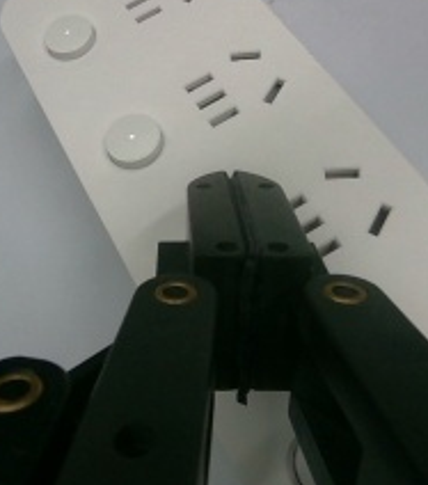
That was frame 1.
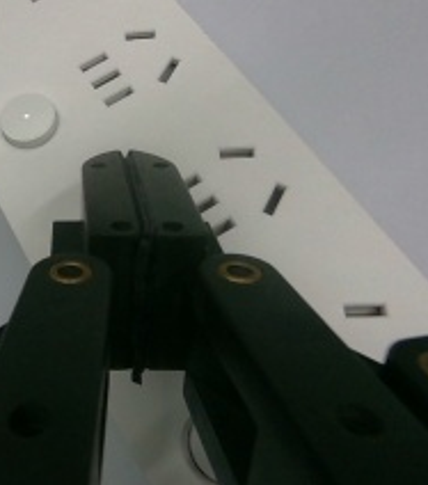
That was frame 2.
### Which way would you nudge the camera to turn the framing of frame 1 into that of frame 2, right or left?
right

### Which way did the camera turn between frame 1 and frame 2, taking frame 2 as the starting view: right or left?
left

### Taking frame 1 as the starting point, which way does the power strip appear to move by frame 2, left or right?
left

